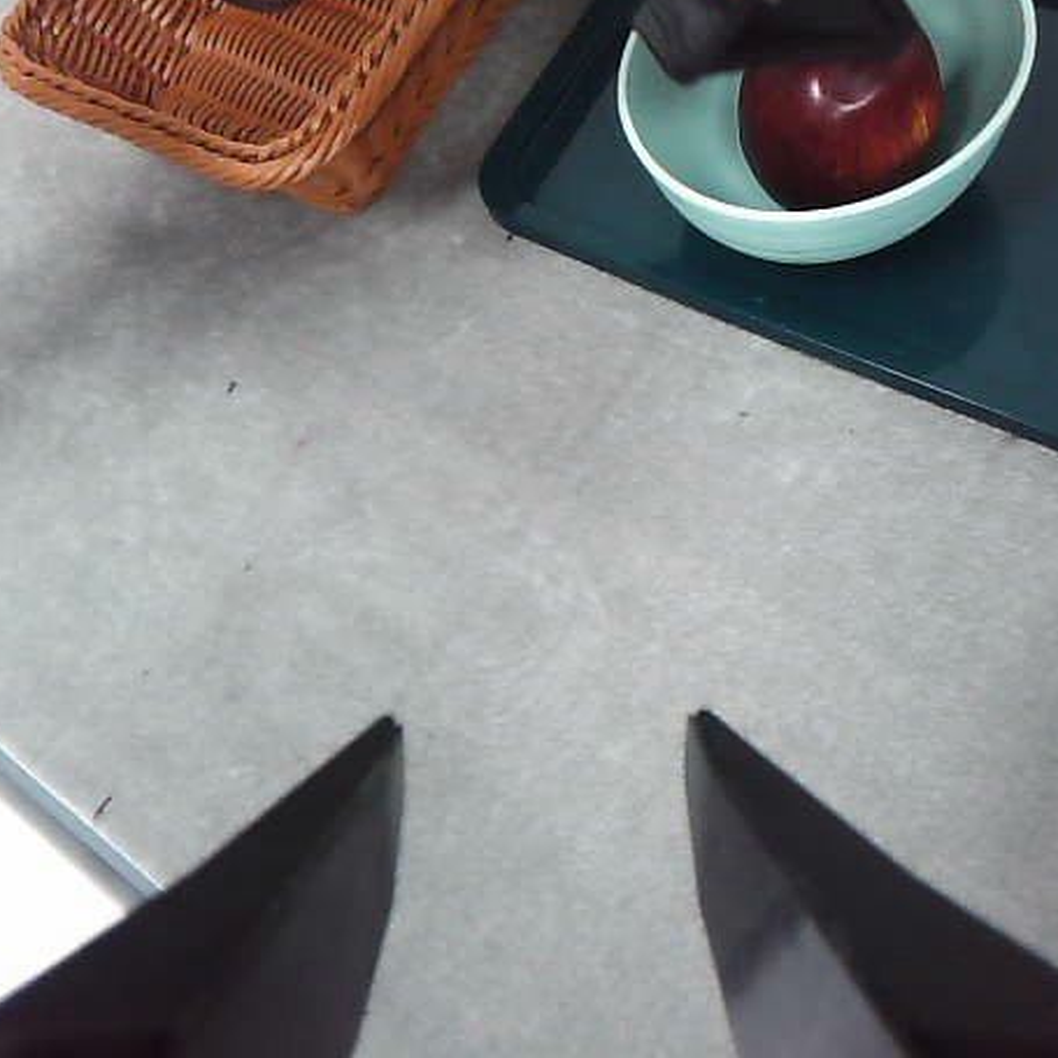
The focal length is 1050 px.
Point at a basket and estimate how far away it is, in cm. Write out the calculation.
Location: (94, 29)
Edge pixels: (3, 76), (454, 76)
Apparent size = 454 - 3 = 451 px
Physical size: about 17.9 cm
Distance = focal length * physical size / apparent size = 1050 * 17.9 / 451 = 41.7 cm
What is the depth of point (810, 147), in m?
0.316
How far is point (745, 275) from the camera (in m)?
0.357
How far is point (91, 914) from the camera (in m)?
0.336
